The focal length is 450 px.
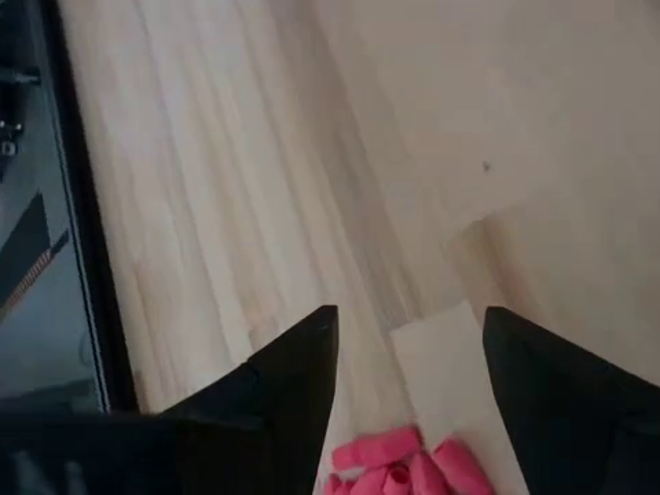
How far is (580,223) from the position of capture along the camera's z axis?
13.9 centimetres

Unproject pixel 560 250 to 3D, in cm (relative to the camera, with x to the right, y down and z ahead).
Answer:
(7.8, 0.1, 14.3)

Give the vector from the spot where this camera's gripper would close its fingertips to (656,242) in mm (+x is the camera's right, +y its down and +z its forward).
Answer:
(77, -21, 16)

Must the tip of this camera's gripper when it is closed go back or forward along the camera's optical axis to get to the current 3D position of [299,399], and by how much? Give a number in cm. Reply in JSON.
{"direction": "back", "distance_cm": 3.8}

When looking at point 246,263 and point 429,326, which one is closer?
point 429,326

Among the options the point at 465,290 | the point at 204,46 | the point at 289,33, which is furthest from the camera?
the point at 204,46

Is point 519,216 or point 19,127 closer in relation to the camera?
point 519,216

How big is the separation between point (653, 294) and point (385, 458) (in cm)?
11.8

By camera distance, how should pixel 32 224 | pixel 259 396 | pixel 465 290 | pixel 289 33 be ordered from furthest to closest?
pixel 32 224, pixel 289 33, pixel 465 290, pixel 259 396

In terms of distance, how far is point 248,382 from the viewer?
2.67 inches

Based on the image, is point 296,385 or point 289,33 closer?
point 296,385

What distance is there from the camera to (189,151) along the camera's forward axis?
306 mm

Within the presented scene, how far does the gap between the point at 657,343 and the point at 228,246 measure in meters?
0.219

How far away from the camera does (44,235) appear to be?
2997mm

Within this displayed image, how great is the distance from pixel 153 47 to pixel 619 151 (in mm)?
326

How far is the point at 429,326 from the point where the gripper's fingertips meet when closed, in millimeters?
74

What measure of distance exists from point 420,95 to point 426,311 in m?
0.089

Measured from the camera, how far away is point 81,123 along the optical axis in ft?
1.411

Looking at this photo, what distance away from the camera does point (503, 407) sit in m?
0.091

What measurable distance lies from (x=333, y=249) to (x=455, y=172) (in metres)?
0.072

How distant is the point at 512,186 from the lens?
6.11 inches

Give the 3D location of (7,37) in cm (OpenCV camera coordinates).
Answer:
(-225.0, -147.3, 336.5)

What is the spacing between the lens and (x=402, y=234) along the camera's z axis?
0.188 meters

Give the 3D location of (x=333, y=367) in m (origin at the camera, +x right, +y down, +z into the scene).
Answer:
(0.001, 0.026, 0.095)

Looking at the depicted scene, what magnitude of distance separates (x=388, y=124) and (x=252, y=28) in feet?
0.395

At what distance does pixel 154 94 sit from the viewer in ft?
1.114

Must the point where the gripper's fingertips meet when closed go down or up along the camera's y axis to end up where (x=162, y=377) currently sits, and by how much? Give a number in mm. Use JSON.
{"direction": "down", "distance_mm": 71}
